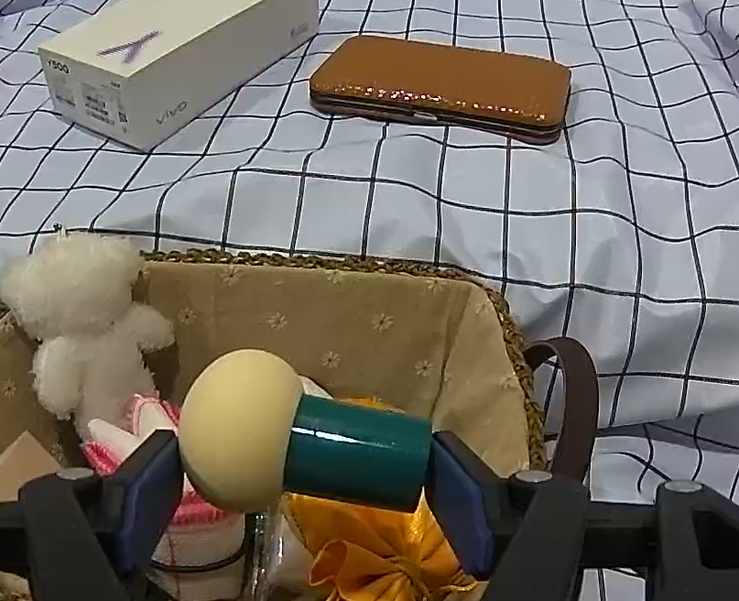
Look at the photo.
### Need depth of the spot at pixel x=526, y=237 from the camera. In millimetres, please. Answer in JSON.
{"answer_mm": 325}

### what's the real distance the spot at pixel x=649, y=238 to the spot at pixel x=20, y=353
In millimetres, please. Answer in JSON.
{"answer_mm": 310}

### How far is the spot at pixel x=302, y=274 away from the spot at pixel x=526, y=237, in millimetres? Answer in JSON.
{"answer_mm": 109}

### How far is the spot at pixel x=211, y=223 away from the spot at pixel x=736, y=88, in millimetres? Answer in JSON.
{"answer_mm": 358}

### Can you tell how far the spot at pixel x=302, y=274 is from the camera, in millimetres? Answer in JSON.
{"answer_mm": 318}

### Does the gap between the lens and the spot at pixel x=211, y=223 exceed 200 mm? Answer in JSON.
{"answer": true}

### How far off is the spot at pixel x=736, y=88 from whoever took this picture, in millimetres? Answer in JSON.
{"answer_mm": 407}

